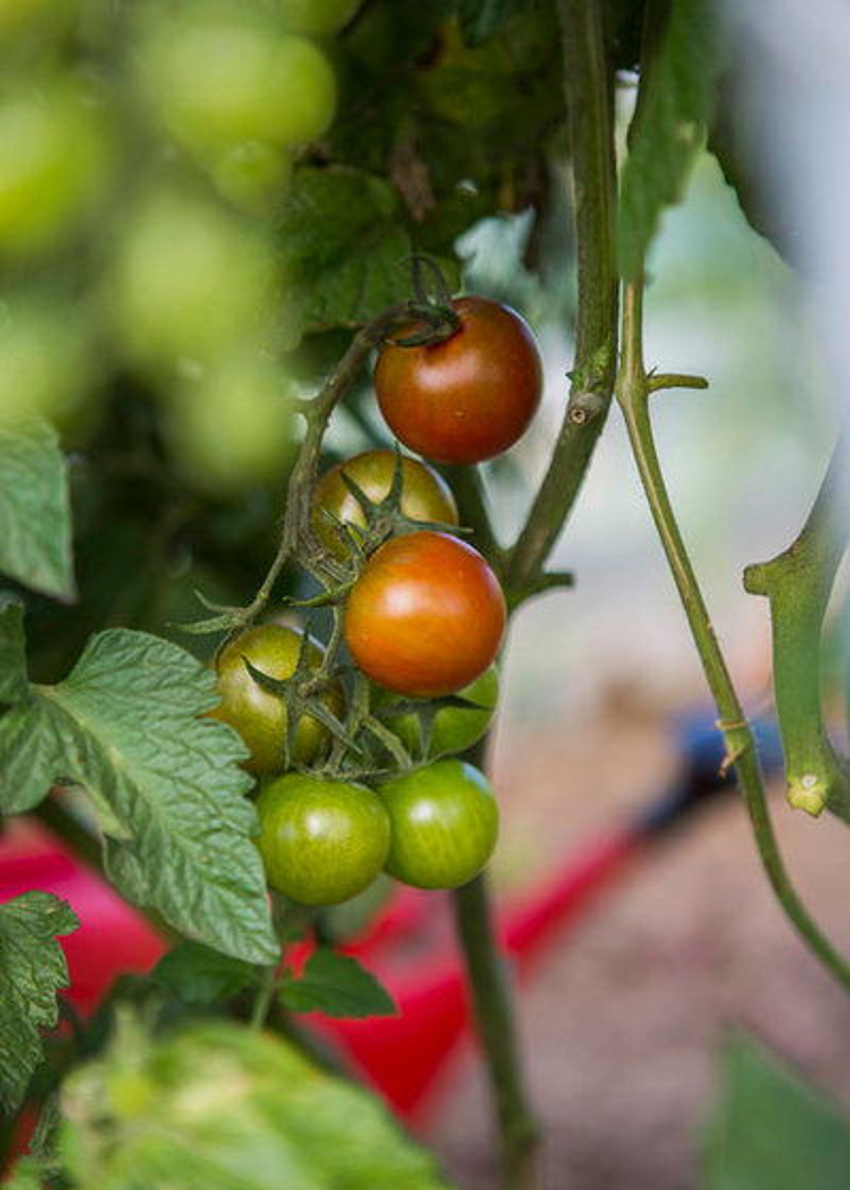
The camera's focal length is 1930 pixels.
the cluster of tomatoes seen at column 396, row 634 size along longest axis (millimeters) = 128
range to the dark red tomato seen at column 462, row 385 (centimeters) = 40.4
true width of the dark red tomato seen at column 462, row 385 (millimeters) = 35
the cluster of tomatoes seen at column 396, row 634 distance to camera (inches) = 14.8
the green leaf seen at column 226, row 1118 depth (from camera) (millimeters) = 299
